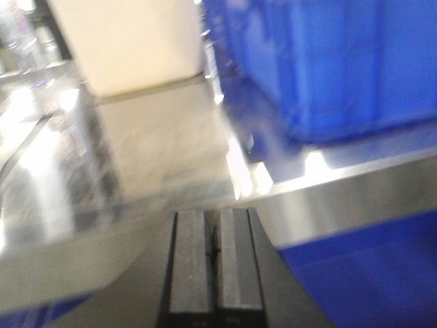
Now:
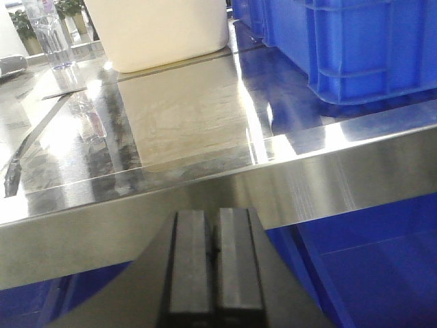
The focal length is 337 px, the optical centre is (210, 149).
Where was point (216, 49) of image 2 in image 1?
[193, 75]
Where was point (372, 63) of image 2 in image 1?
[337, 102]
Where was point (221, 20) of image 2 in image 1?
[197, 46]
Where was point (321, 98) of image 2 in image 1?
[291, 131]
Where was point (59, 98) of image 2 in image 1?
[36, 121]
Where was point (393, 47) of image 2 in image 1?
[355, 88]
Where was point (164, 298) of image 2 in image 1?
on the gripper
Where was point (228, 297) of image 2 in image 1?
on the gripper
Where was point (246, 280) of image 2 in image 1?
on the gripper
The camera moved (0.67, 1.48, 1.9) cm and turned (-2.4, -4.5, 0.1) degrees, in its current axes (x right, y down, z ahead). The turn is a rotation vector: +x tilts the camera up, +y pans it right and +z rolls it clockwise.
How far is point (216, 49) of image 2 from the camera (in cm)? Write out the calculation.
In image 1: (193, 75)
Lens distortion: small
Corrected for the turn = (193, 75) rotated by (2.4, 4.5, -0.1) degrees = (219, 60)
Shift in y = 60 - 49 = 11 px
Pixels from centre = 60 - 149 = -89 px
Depth = (focal length · move down - pixels from centre · move ahead) / shift = (337 · 1.48 - (-89) · 1.9) / 11 = (498.76 - (-169.1)) / 11 = 667.86 / 11 = 60.7 cm
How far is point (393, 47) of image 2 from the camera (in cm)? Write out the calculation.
In image 1: (355, 88)
Lens distortion: small
Corrected for the turn = (355, 88) rotated by (2.4, 4.5, -0.1) degrees = (389, 70)
Shift in y = 70 - 47 = 23 px
Pixels from centre = 70 - 149 = -79 px
Depth = (focal length · move down - pixels from centre · move ahead) / shift = (337 · 1.48 - (-79) · 1.9) / 23 = (498.76 - (-150.1)) / 23 = 648.86 / 23 = 28.2 cm
